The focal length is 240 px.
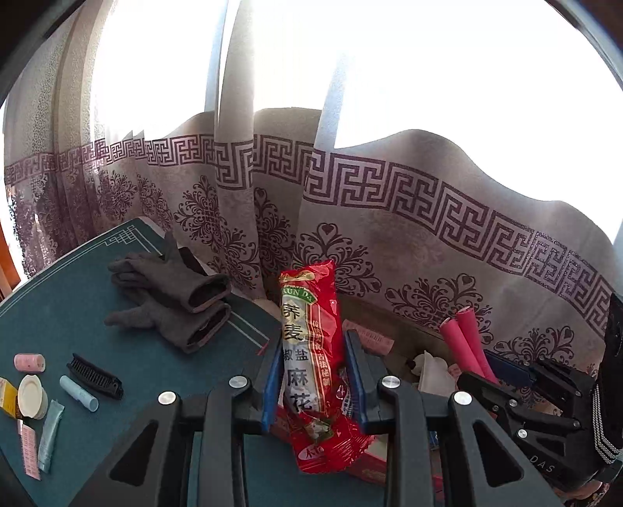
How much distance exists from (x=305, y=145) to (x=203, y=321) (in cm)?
22.5

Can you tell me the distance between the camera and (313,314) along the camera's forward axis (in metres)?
0.11

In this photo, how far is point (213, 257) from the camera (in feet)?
1.41

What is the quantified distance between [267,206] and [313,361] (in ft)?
0.81

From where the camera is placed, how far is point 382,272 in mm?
268

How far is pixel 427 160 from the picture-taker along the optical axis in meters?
0.18

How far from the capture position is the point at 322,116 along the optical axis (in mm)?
161

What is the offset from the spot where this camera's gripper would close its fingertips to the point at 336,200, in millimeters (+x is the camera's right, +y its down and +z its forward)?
(20, -102, 78)

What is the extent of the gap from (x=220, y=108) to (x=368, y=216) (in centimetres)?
17.7

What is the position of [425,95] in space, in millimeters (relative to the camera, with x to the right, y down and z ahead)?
(92, -150, 144)

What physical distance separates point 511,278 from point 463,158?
122mm

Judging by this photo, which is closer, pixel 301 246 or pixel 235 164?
pixel 235 164

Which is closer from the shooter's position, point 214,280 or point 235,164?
point 235,164

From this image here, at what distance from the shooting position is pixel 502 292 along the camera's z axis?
18.9 cm

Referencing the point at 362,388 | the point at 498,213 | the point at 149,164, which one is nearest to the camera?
the point at 362,388

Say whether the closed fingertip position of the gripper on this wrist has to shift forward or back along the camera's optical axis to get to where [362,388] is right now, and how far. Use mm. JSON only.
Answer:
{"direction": "back", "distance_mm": 55}

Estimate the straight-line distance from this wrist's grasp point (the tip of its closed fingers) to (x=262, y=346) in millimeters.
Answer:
170

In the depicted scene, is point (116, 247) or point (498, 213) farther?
point (116, 247)

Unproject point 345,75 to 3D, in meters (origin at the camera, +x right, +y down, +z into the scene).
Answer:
(0.023, -0.153, 0.135)

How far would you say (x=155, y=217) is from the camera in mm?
463

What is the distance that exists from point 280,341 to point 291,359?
0.038 feet

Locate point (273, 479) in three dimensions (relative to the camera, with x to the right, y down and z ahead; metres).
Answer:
(-0.038, 0.188, 0.159)

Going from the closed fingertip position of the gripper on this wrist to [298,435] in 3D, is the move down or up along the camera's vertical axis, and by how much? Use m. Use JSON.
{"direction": "down", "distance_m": 0.031}

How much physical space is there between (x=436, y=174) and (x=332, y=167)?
9.2 cm

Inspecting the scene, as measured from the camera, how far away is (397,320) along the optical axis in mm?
291

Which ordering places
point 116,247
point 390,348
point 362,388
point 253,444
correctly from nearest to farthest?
point 362,388, point 253,444, point 390,348, point 116,247

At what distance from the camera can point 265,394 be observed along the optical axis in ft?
0.24
